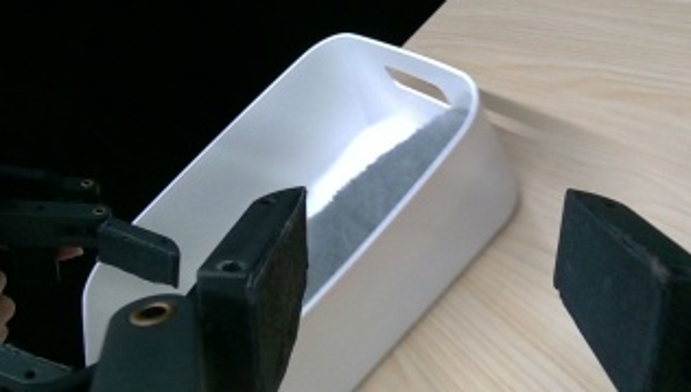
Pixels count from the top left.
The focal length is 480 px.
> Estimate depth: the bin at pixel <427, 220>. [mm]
Roughly 244 mm.
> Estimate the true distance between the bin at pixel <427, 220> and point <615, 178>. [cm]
Just about 12.6 cm.
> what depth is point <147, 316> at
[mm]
That's 69 mm.
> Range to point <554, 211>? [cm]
Roughly 28.6 cm from the viewpoint.
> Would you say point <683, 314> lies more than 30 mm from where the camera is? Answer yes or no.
Yes
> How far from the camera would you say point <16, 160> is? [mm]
Point <16, 160> sits about 931 mm away.
